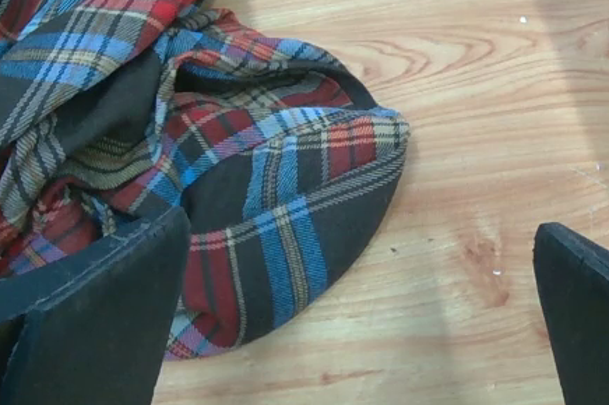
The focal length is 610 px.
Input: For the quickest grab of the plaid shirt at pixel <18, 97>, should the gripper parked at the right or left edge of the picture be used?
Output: left
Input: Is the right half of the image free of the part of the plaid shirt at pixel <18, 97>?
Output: yes
